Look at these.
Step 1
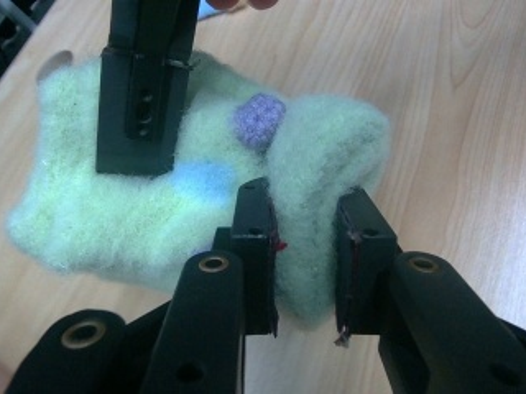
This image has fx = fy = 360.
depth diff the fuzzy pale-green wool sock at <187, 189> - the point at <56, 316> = -15.0 centimeters
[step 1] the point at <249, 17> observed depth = 30.3 centimeters
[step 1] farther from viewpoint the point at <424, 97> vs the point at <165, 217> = The point at <424, 97>
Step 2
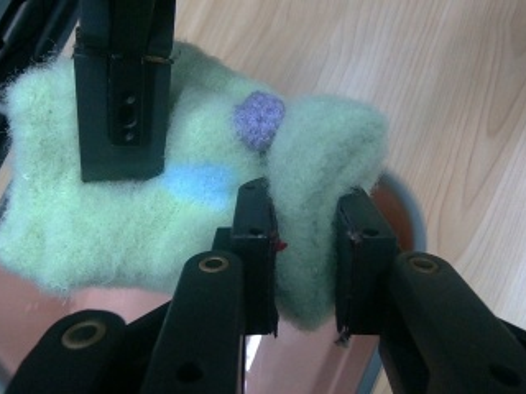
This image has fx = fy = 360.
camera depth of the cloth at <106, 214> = 10.9 centimeters
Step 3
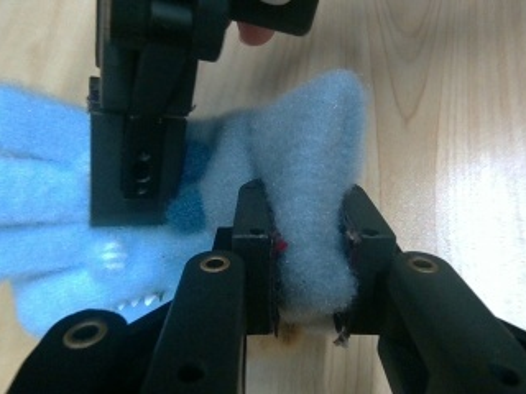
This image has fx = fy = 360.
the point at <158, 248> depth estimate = 10.0 centimeters
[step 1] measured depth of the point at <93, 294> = 24.3 centimeters
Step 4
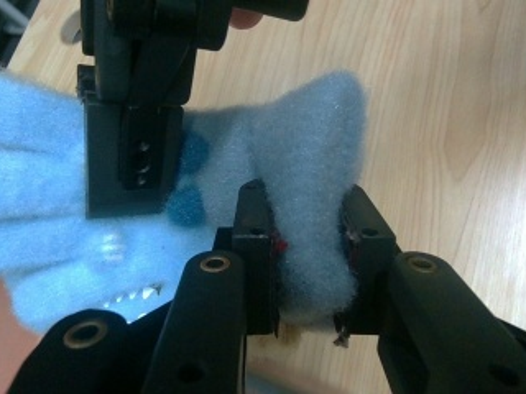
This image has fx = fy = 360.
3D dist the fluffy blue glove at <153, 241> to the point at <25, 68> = 40.6 centimeters
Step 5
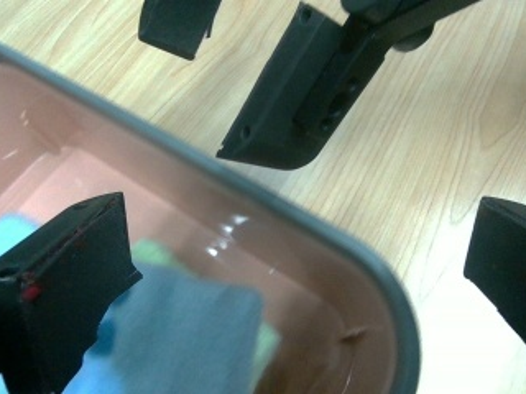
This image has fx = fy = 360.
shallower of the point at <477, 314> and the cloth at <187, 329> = The cloth at <187, 329>
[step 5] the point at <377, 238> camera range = 21.0 centimeters
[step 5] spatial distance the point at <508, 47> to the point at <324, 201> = 18.4 centimeters
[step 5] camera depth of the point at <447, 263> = 20.0 centimeters
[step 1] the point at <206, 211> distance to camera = 9.3 centimeters
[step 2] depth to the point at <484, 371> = 4.7 centimeters
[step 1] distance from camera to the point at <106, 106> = 9.8 centimeters
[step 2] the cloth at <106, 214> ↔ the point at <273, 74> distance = 22.9 centimeters
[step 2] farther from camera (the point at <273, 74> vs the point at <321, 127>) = The point at <273, 74>
